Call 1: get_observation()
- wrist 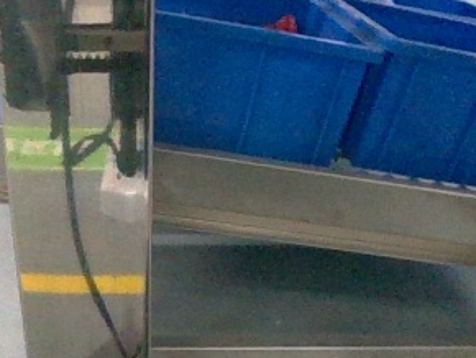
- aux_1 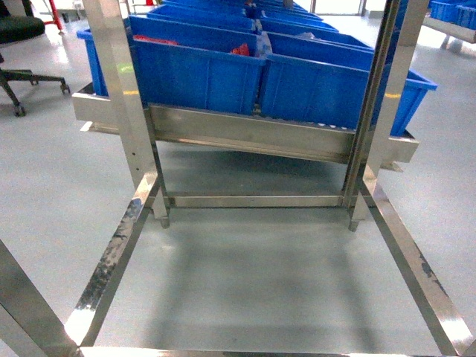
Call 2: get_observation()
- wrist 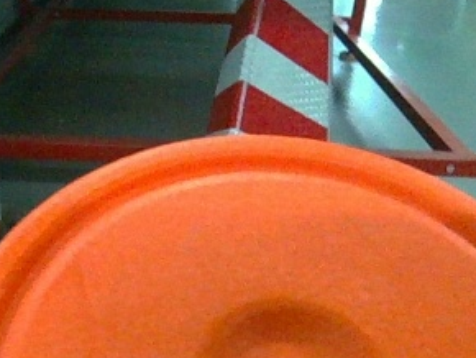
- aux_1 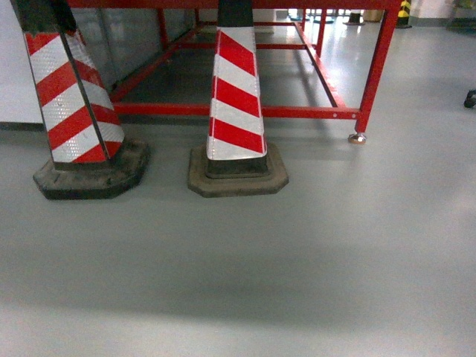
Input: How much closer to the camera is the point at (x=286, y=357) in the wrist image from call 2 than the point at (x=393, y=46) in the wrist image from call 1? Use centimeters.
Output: 77.3 cm.
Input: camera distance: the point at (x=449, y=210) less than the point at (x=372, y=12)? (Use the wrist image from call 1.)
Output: Yes.
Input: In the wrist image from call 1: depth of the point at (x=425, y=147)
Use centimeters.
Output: 92.7 cm.
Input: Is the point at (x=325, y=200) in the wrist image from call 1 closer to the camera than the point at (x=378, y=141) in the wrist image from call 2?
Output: Yes.
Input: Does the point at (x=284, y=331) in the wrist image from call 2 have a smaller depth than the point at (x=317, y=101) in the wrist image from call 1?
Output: Yes.
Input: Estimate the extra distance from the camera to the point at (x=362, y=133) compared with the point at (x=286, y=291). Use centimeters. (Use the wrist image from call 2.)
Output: 187.2 cm.
